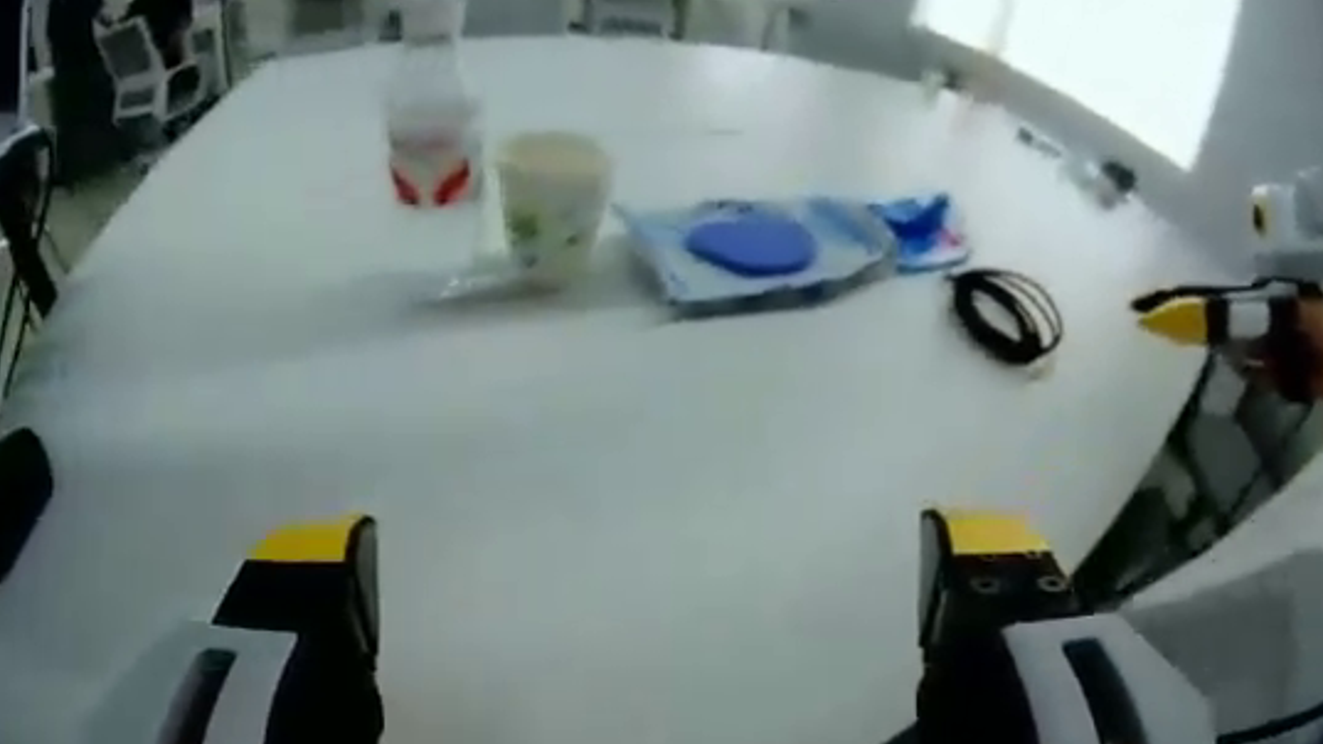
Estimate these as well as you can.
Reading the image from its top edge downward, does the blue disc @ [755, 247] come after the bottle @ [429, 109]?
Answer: yes
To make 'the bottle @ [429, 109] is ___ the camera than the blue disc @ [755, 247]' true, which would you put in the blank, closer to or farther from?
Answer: closer to
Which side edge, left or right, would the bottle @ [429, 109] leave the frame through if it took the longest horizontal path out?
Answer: right
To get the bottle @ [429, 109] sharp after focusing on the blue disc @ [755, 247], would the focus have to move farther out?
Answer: no
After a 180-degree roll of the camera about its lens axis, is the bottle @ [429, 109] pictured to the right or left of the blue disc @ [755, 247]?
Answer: right
